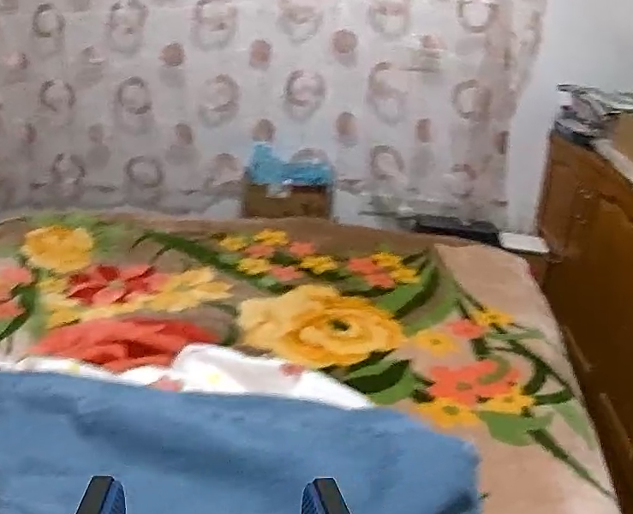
Question: Could you estimate how far the spot at pixel <606, 206> is from the camera? Reply in plain English.
Answer: Looks like 157cm.

Question: Checking: how far is the spot at pixel <380, 26> from my camera right now? Reply in plain English.
Answer: It's 184cm away.

Question: camera to the spot at pixel <124, 81> distance pls
Reply in plain English.
Answer: Estimated at 189cm.

Question: What distance separates the spot at pixel <471, 193> from the camera? Reply in plain English.
Answer: That's 206cm.

